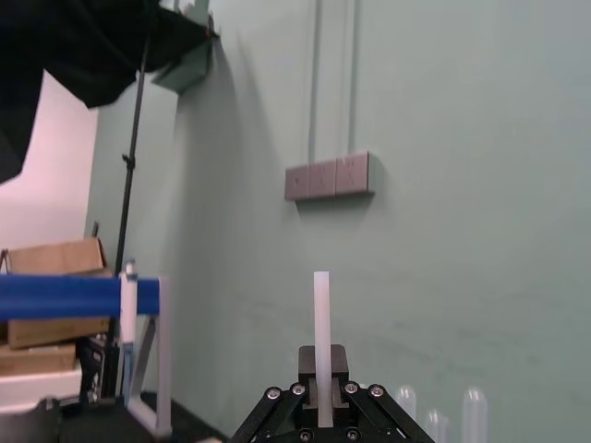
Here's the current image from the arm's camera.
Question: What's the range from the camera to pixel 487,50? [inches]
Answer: Estimated at 26.2 inches.

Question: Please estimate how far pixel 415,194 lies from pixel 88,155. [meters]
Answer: 2.409 meters

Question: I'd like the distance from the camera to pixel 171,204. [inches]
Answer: About 60.2 inches from the camera.

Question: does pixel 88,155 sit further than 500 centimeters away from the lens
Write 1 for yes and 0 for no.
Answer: 0

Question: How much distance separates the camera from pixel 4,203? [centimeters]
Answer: Roughly 213.3 centimeters.

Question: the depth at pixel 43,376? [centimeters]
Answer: That's 145.8 centimeters.

